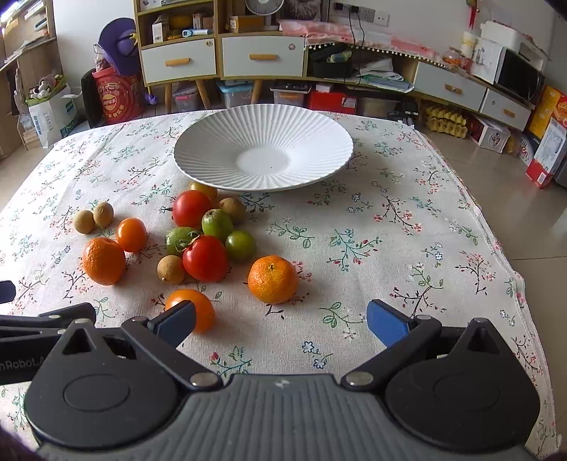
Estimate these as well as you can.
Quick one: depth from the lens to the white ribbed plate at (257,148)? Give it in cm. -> 33.8 centimetres
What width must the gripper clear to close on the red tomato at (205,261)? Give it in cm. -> 3.6 centimetres
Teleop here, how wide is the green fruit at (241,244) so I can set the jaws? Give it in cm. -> 2.5 centimetres
